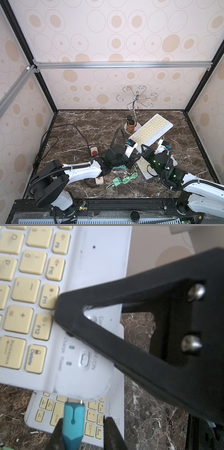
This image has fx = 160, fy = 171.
- How far does the point at (140, 396) lie from the point of view of this shot? Use metres. Return JSON.
- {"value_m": 0.306}
- How far does the point at (100, 442) lie from the point of view of this shot? Use metres. Return JSON.
- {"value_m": 0.222}
- How far does the teal plug at (74, 420) lie from the point of view of this shot? Use metres. Return JSON.
- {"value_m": 0.073}
- How far does the point at (10, 352) lie from the point of view of this shot? Use metres. Return JSON.
- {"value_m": 0.073}
- How far does the point at (174, 416) lie from the point of view of this shot? Use metres. Return JSON.
- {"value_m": 0.318}
- How far does the point at (135, 439) lie from the point of view of this shot? Use metres. Return JSON.
- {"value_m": 0.254}
- What's the depth of the point at (65, 374) in this frame? Use metres. Return JSON.
- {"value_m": 0.076}
- what is distance of the point at (54, 259) to the camera
Use metres. Return JSON.
- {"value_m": 0.087}
